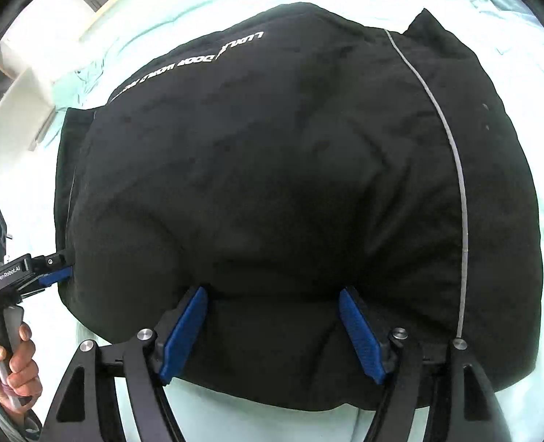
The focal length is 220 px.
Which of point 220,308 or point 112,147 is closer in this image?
point 220,308

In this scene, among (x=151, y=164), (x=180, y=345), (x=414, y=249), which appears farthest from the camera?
(x=151, y=164)

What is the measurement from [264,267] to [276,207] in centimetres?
3.0

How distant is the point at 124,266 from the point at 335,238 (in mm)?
129

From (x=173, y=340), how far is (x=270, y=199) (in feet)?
0.257

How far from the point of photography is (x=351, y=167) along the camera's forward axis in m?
0.107

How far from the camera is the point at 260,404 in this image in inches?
4.36

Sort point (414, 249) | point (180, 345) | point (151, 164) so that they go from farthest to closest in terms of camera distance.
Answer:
point (151, 164) > point (414, 249) > point (180, 345)

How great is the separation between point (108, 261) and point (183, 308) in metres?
0.083

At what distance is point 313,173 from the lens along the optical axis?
0.110 m

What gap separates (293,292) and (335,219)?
0.042m

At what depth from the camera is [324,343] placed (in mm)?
97

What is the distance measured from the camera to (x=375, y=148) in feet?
0.352

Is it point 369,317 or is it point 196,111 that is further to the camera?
point 196,111

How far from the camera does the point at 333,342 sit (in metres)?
0.097

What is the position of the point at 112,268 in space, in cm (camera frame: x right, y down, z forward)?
(-10.9, 3.1, 12.2)

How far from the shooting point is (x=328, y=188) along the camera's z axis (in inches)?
4.24

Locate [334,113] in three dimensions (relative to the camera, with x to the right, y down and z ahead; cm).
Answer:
(3.6, -6.3, 11.7)

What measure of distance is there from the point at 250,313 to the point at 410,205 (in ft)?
0.325

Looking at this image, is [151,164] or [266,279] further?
[151,164]

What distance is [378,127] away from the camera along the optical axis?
0.358ft

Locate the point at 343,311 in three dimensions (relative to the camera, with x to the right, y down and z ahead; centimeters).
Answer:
(3.5, 4.4, 9.9)

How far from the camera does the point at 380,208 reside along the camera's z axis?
0.104 meters
